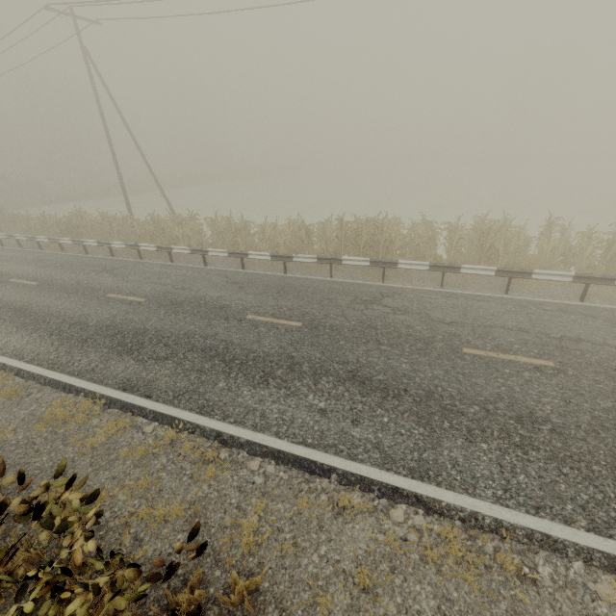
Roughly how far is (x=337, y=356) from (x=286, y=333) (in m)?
1.68

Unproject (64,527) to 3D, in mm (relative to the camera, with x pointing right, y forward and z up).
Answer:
(-2119, 2686, -1918)

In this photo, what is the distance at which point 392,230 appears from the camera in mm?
12492

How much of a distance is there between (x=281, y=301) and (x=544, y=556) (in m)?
7.94

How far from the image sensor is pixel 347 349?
746 centimetres

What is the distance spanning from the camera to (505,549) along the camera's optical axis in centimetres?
394

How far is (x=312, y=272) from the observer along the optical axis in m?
12.8

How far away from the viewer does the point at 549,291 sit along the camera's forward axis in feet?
33.6

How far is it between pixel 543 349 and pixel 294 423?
5934mm

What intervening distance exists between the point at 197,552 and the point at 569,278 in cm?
1124

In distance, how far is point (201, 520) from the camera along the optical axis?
447cm

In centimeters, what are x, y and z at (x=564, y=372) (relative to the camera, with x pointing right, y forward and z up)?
(531, 638, -132)

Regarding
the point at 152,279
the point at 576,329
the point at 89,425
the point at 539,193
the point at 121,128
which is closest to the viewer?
the point at 89,425

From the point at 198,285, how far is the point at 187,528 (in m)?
8.59

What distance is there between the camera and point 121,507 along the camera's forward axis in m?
4.69

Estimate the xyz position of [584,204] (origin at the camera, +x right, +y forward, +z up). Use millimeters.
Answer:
(22194, 24703, 8299)

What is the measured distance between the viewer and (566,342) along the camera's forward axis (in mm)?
7281

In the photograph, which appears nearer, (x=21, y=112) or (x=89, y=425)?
(x=89, y=425)

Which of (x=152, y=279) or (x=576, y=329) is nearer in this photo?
(x=576, y=329)

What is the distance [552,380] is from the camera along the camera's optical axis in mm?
6180

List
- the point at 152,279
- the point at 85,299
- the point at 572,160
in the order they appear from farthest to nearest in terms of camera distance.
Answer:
the point at 572,160 → the point at 152,279 → the point at 85,299

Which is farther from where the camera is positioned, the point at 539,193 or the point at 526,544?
the point at 539,193
